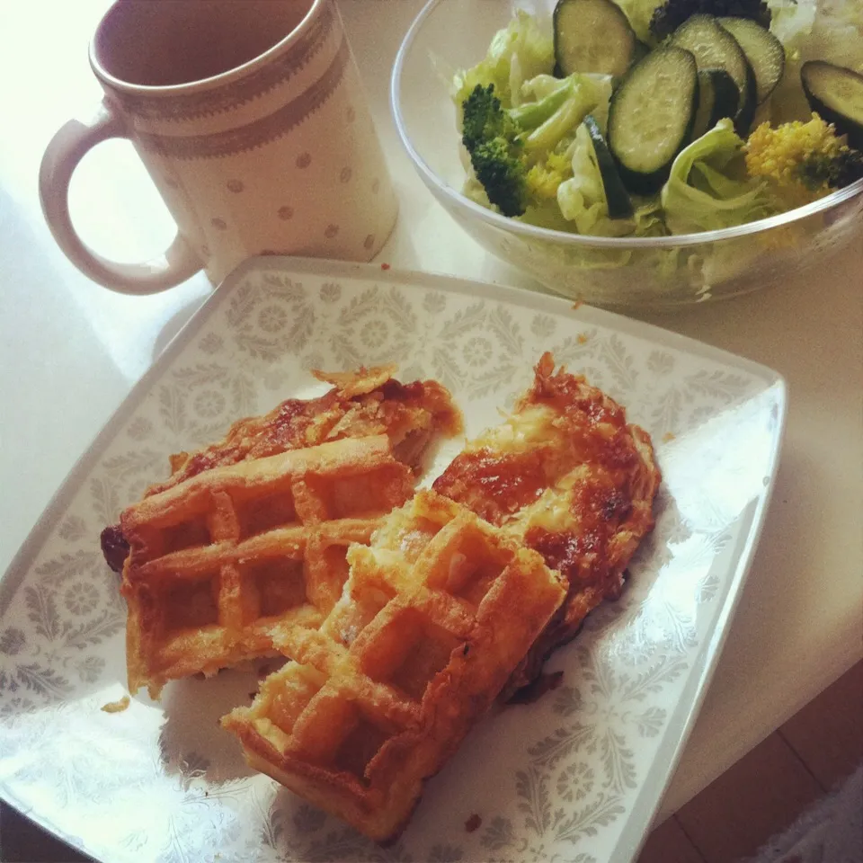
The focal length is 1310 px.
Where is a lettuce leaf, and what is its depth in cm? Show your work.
Position in the image: (712, 186)
Edges: (699, 230), (730, 120)
Span in pixels = √((730 − 699)² + (230 − 120)²) = 114 px
Real span ≈ 3.7 cm
Depth = focal length × real span ÷ span in pixels = 1310 × 3.7 ÷ 114 = 42.5 cm
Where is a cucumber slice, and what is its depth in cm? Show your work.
Position in the image: (653, 117)
Edges: (631, 189), (672, 48)
Span in pixels = √((672 − 631)² + (189 − 48)²) = 147 px
Real span ≈ 4.9 cm
Depth = focal length × real span ÷ span in pixels = 1310 × 4.9 ÷ 147 = 43.7 cm
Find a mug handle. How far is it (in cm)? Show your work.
Position in the image: (62, 219)
Edges: (55, 135), (152, 293)
Span in pixels = √((152 − 55)² + (293 − 135)²) = 185 px
Real span ≈ 6.3 cm
Depth = focal length × real span ÷ span in pixels = 1310 × 6.3 ÷ 185 = 44.6 cm
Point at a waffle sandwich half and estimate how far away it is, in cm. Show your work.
Position in the image: (316, 428)
Edges: (101, 536), (443, 387)
Span in pixels = √((443 − 101)² + (536 − 387)²) = 373 px
Real span ≈ 12.3 cm
Depth = focal length × real span ÷ span in pixels = 1310 × 12.3 ÷ 373 = 43.2 cm
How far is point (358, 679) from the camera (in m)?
0.36
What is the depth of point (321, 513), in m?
0.41
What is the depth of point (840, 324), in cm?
42.9
